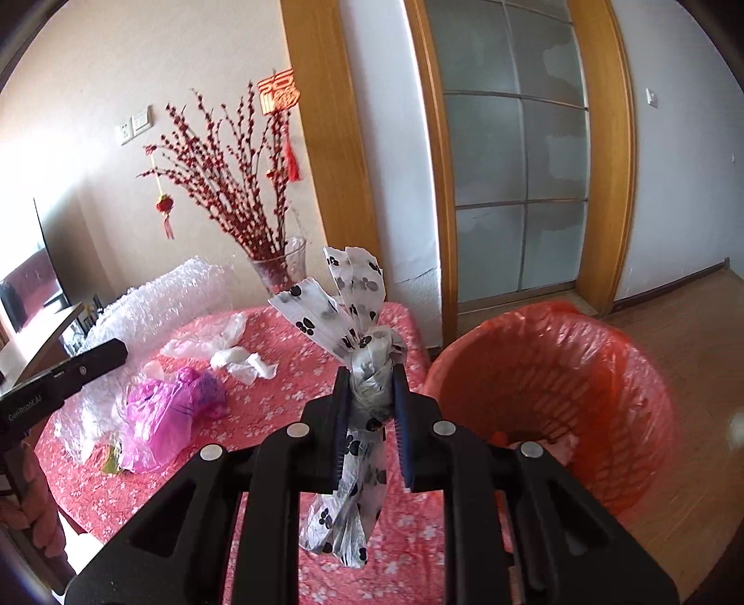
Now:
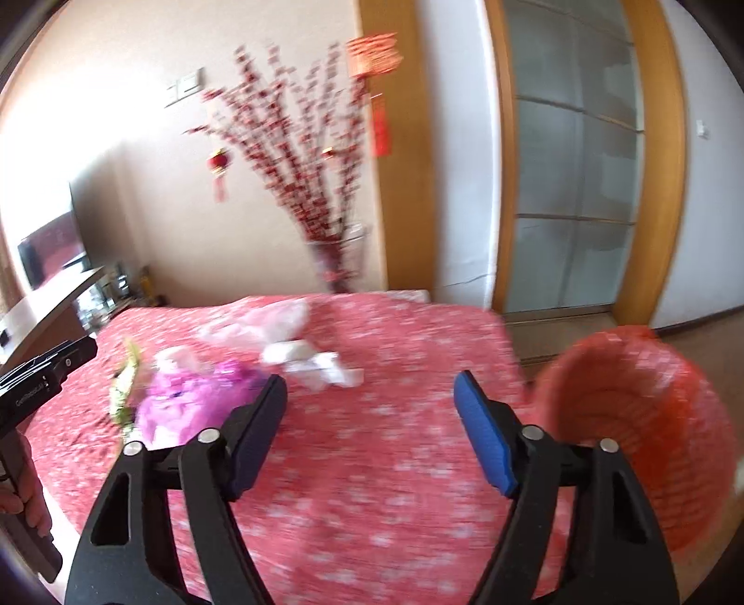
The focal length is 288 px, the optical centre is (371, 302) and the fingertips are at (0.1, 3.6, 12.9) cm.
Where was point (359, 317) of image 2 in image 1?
[285, 323]
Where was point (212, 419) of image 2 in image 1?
[172, 412]
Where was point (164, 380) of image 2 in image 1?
[140, 389]
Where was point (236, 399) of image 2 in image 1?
[189, 395]
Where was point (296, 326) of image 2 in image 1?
[236, 335]
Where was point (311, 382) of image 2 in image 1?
[246, 379]
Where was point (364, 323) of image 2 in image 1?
[288, 328]
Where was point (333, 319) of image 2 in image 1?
[265, 327]
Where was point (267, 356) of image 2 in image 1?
[213, 361]
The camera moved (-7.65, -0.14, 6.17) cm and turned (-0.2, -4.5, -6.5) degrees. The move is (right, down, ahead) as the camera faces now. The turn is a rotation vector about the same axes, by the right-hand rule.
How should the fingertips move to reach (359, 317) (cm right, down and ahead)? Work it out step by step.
Match in image 1: (285, 323)
Lens distortion: small
Without the rotation = (285, 323) rotated by (0.2, 4.5, 6.5) degrees = (307, 313)
Disparity in x = 307 − 359 = -52 px
Pixels from centre = 307 − 371 = -64 px
Depth = (focal length × move right − pixels from centre × move ahead) / disparity = (288 × (-7.65) − (-64) × 6.17) / (-52) = (-2203.2 − (-394.88)) / (-52) = -1808.32 / (-52) = 34.8 cm
Right of the camera = (x − centre x) × depth / focal length = (359 − 371) × 34.8 / 288 = -1.4 cm
Down from the camera = (y − centre y) × depth / focal length = (317 − 302) × 34.8 / 288 = 1.8 cm
Offset = (right, down, depth) − fingertips = (-1.4, 1.8, 34.8) − (0.1, 3.6, 12.9) = (-1.5, -1.8, 21.9) cm
Would closing now pinch that exact spot? no
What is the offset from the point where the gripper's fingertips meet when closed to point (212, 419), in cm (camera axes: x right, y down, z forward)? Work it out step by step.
Match in image 1: (172, 412)
Lens distortion: too large to triangulate
Depth by eye ≈ 18.6 cm
Right of the camera ≈ -12.4 cm
Down from the camera ≈ 9.1 cm
Offset = (right, down, depth) − fingertips = (-12.4, 9.1, 18.6) − (0.1, 3.6, 12.9) = (-12.5, 5.5, 5.7) cm
Would closing now pinch that exact spot? no
